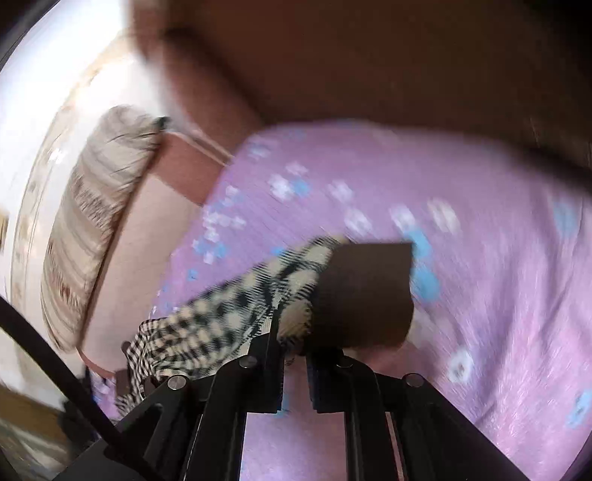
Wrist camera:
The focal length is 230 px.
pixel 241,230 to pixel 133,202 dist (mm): 331
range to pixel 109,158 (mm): 373
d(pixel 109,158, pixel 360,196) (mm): 534
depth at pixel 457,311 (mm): 101
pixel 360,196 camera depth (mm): 192
